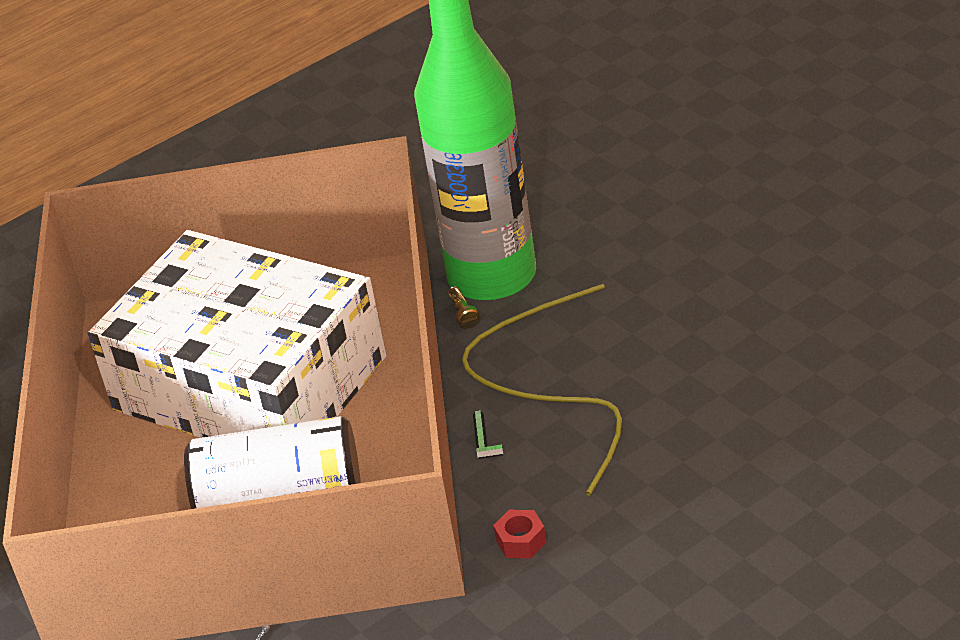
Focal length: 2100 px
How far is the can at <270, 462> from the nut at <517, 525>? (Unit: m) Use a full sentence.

The Euclidean distance from the can at <270, 462> to the nut at <517, 525> measures 0.2 m.

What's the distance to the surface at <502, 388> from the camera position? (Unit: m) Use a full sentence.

The surface at <502, 388> has a depth from the camera of 1.6 m.

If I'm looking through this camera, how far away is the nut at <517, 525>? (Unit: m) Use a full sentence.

The distance between the lens and the nut at <517, 525> is 1.5 m.

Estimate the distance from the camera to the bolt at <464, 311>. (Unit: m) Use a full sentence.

In camera coordinates, the bolt at <464, 311> has a depth of 1.7 m.

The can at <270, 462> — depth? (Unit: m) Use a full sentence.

Along the camera's viewing axis, the can at <270, 462> is 1.5 m out.

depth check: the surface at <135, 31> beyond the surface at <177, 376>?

Yes

